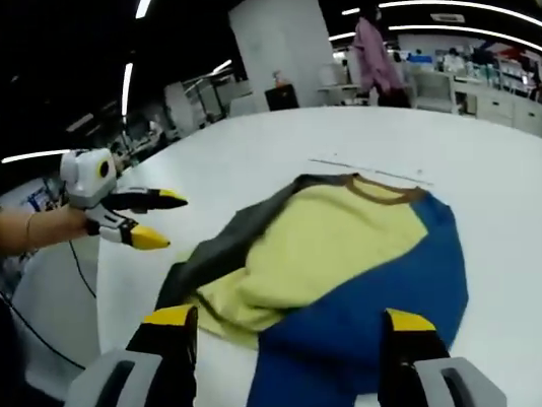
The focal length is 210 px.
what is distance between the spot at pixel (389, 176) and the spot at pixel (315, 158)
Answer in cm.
Roughly 19.0 cm in a straight line.
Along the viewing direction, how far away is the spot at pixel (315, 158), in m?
About 0.493 m.
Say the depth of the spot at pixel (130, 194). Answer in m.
Maybe 0.283 m.
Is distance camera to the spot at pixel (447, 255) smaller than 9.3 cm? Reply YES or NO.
NO
